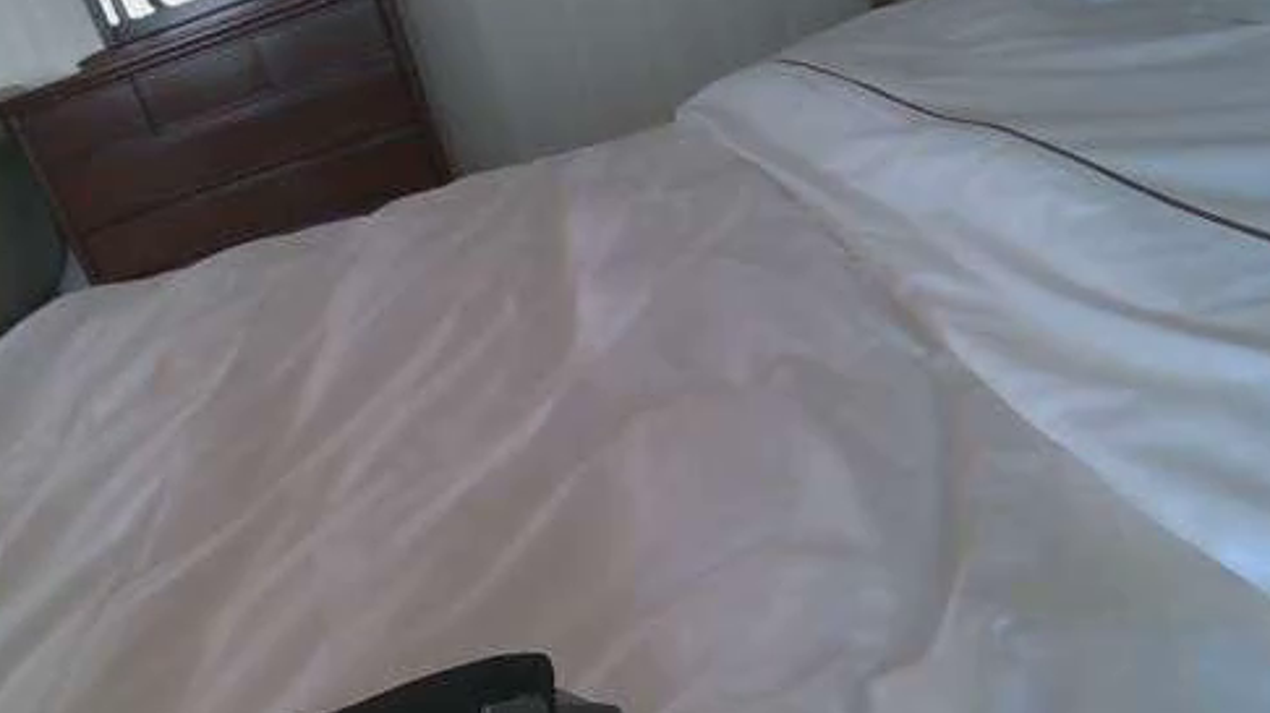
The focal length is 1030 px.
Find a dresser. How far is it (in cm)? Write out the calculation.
Location: (236, 113)
Edge pixels: (44, 194), (414, 65)
Apparent span = sqrt((414 - 44)^2 + (194 - 65)^2) = 392 px
Physical span: about 110.7 cm
Distance from the camera = focal length * physical span / apparent span = 1030 * 110.7 / 392 = 290.9 cm
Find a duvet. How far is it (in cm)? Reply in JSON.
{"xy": [539, 429], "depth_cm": 76.7}
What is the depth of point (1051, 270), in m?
0.67
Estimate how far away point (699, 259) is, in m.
0.92
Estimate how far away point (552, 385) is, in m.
0.82
